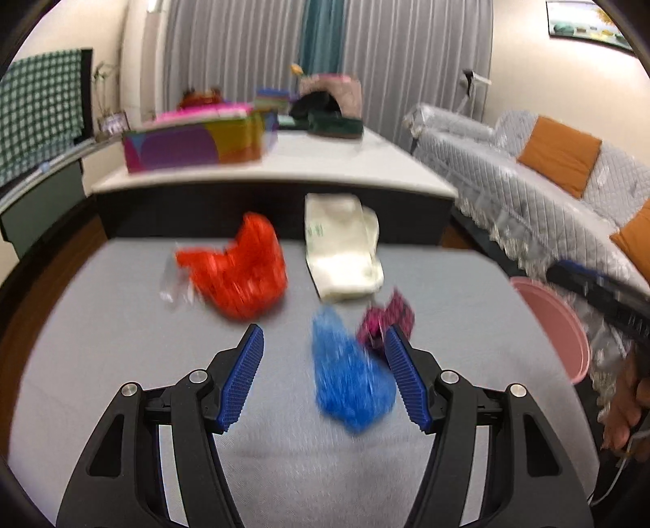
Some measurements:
Query: Please give distance of the white bag at column 345, row 248 from the crumpled red bag at column 240, row 268. I need it in cm. Answer in a sentence.
Result: The distance separating the white bag at column 345, row 248 and the crumpled red bag at column 240, row 268 is roughly 14.9 cm.
Query: How far into the scene is point column 178, row 340, counting from the camera? I need it in cm. Answer in a sentence.
Result: Point column 178, row 340 is at a depth of 20.9 cm.
Query: Distance from camera to the blue plastic bag at column 349, row 378: does it exceed 7.8 cm? Return a boolean.
Result: True
